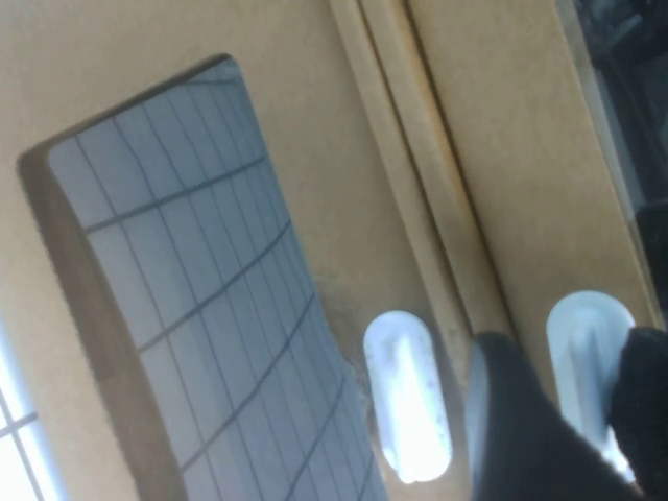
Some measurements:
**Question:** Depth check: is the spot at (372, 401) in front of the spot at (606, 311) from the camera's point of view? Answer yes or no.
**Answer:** No.

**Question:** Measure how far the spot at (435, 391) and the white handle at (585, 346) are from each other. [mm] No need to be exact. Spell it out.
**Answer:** Thirty-four millimetres.

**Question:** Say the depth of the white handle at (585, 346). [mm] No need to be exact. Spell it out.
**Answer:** One hundred twenty-four millimetres.

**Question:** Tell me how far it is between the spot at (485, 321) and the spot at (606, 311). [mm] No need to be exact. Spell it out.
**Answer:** Twenty-three millimetres.

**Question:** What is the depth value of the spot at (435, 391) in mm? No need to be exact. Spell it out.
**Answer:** One hundred forty-three millimetres.

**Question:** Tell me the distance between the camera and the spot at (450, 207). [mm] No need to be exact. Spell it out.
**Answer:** One hundred twenty-nine millimetres.

